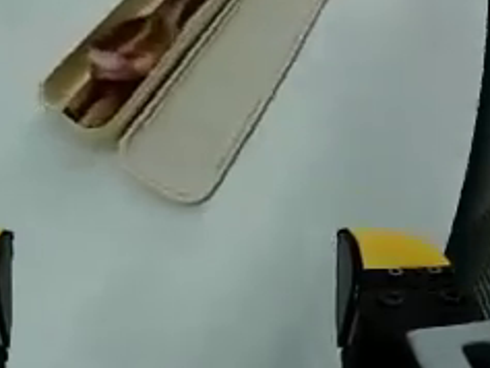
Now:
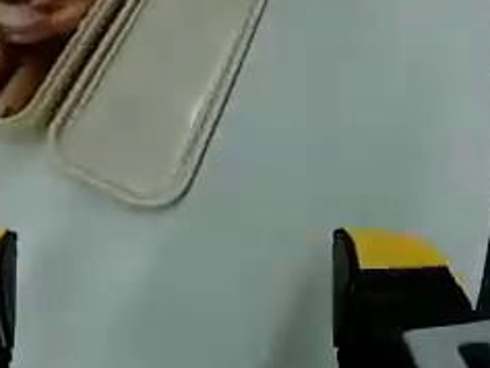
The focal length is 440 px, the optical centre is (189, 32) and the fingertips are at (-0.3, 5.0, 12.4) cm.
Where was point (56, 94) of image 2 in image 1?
[130, 116]
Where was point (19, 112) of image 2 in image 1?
[101, 126]
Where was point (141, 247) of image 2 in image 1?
[176, 238]
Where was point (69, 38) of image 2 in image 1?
[143, 78]
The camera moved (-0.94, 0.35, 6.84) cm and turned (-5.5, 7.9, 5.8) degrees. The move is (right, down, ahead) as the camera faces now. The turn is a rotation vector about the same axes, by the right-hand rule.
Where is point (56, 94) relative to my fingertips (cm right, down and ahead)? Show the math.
Same point in image 1: (130, 116)
Lens distortion: too large to triangulate
Depth: about 16.8 cm
Right of the camera = (x - centre x) * depth / focal length = (56 - 189) * 16.8 / 440 = -5.1 cm
Down from the camera = (y - centre y) * depth / focal length = (94 - 32) * 16.8 / 440 = 2.4 cm
Offset = (right, down, depth) - fingertips = (-5.1, 2.4, 16.8) - (-0.3, 5.0, 12.4) = (-4.8, -2.6, 4.4) cm
Would closing now pinch that exact spot? no
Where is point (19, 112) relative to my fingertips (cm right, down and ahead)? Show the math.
Same point in image 1: (101, 126)
Lens distortion: too large to triangulate
Depth: about 16.2 cm
Right of the camera: about -6.7 cm
Down from the camera: about 3.1 cm
Offset = (right, down, depth) - fingertips = (-6.7, 3.1, 16.2) - (-0.3, 5.0, 12.4) = (-6.4, -1.9, 3.8) cm
Would closing now pinch that exact spot? no
